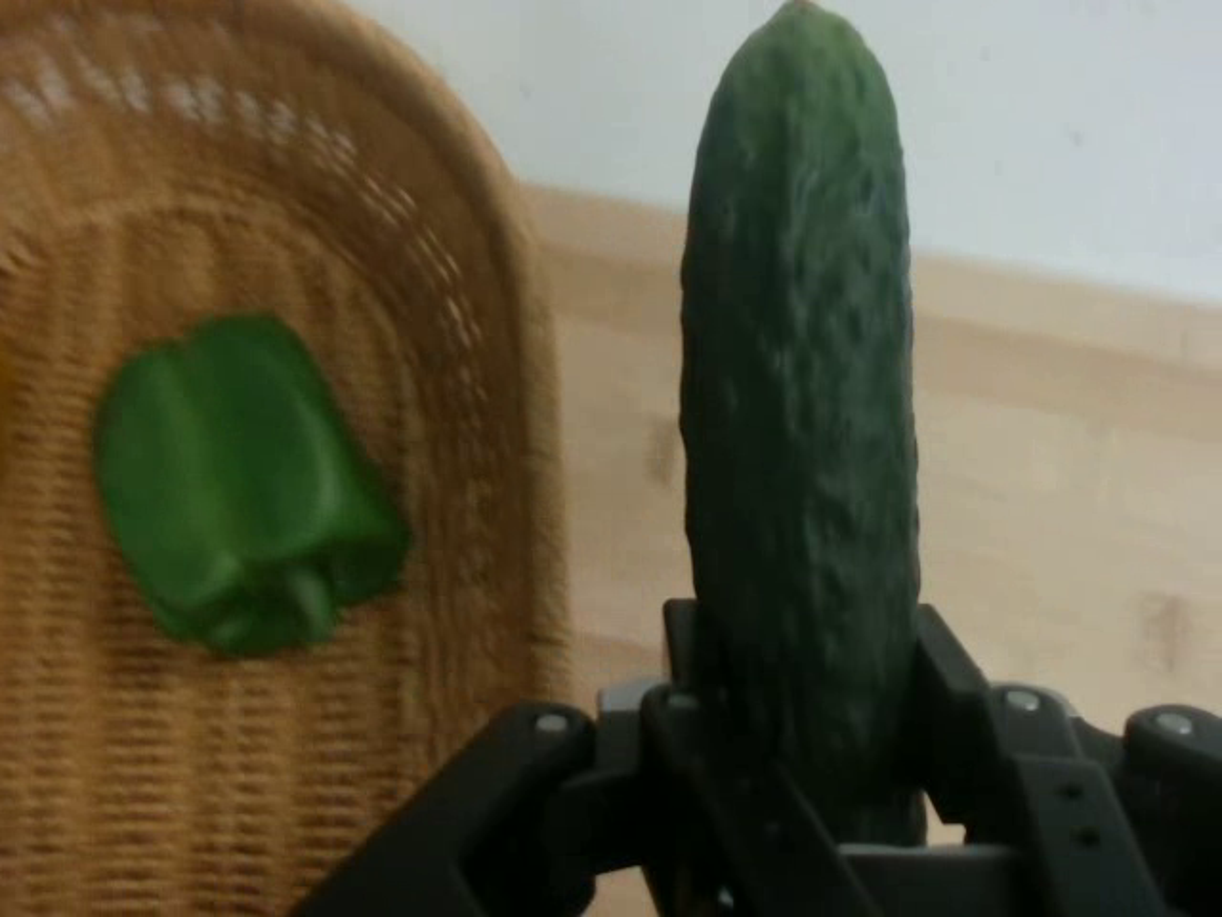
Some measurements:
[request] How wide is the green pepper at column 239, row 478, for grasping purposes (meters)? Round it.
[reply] About 0.06 meters.
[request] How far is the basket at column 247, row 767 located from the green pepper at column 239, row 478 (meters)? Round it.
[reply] About 0.09 meters.
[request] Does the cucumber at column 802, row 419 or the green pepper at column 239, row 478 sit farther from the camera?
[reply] The green pepper.
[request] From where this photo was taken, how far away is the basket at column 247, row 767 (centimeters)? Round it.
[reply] About 32 centimeters.
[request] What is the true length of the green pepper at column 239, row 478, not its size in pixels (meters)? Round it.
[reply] About 0.09 meters.
